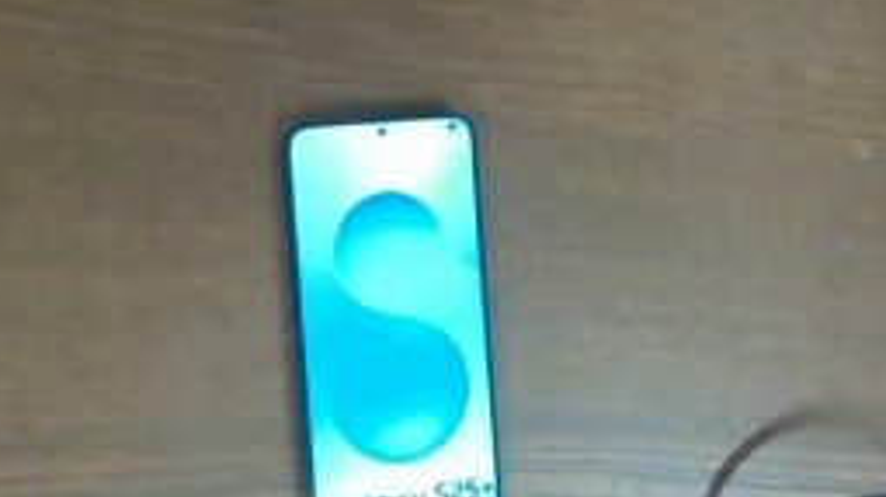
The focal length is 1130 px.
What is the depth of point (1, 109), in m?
0.399
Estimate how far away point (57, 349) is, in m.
0.402
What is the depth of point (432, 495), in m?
0.432
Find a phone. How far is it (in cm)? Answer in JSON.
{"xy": [380, 175], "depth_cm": 42.8}
